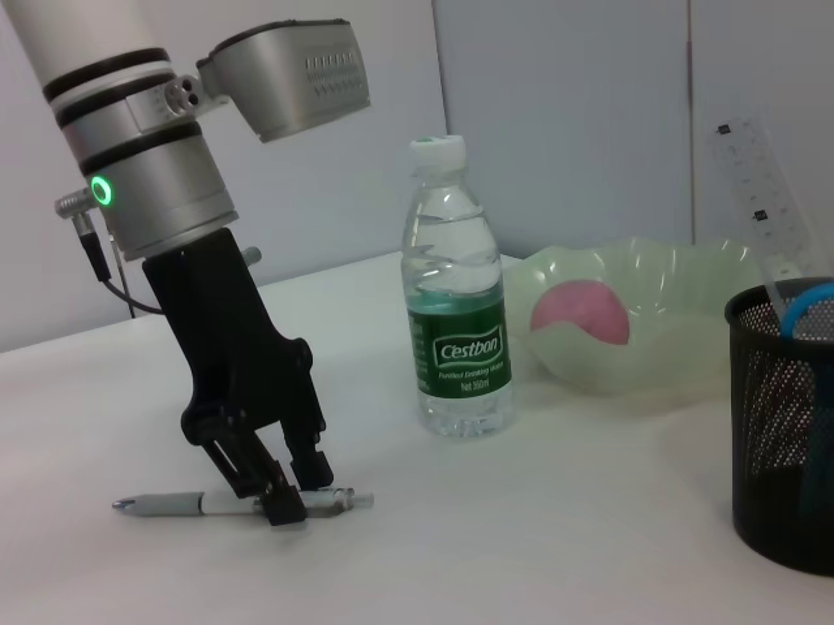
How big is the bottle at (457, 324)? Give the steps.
Physical span ≈ 17.8 cm
Endpoints: (437, 138), (469, 437)
Apparent span = √((469 − 437)² + (437 − 138)²) = 301 px
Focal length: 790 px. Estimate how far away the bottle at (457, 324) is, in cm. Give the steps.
Distance from the camera = focal length × physical span ÷ apparent span = 790 × 17.8 ÷ 301 = 46.7 cm
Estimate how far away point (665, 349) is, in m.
0.48
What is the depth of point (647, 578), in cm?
34.2
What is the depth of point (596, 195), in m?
0.75
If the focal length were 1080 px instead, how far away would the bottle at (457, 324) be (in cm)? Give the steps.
Distance from the camera = focal length × physical span ÷ apparent span = 1080 × 17.8 ÷ 301 = 63.9 cm
